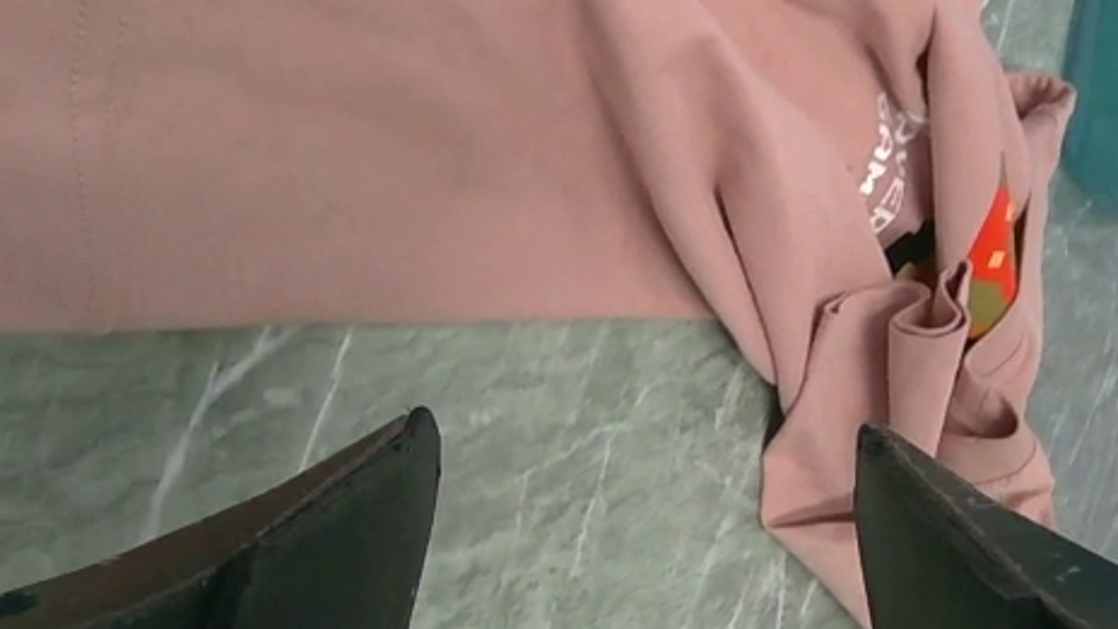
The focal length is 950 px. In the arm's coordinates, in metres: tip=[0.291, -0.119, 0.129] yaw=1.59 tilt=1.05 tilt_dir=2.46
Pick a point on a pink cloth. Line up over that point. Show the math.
Pink cloth: at (307, 32)
Spot straight below the gripper: (296, 346)
Offset right in the image ≈ 0.003 m
Offset up in the image ≈ 0.074 m
Image right, in the arm's axes = (cos(yaw), sin(yaw)) = (cos(1.59), sin(1.59)) = (-0.019, 1.000)
Image up, in the arm's axes = (-sin(yaw), cos(yaw)) = (-1.000, -0.019)
Move = offset right × image right + offset up × image up = 0.003 × (-0.019, 1.000) + 0.074 × (-1.000, -0.019) = (-0.074, 0.002) m
New position = tip + move = (0.291, -0.119) + (-0.074, 0.002) = (0.217, -0.117) m
Distance to move = √((-0.074)² + 0.002²) = 0.074 m
Lined up before moving (within 0.02 m)? 0.074 ≥ 0.02, so no
